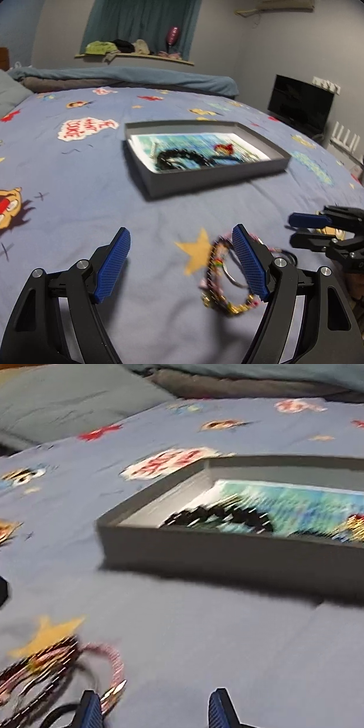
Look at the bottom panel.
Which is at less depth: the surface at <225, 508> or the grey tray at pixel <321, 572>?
The grey tray at pixel <321, 572>.

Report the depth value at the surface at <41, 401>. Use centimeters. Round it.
94 centimeters.

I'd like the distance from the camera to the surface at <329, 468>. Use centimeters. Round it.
33 centimeters.

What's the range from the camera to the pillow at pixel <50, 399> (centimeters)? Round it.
96 centimeters.

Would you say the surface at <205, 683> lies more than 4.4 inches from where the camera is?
Yes.

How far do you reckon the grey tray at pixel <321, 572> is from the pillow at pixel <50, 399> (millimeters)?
1009 millimeters.

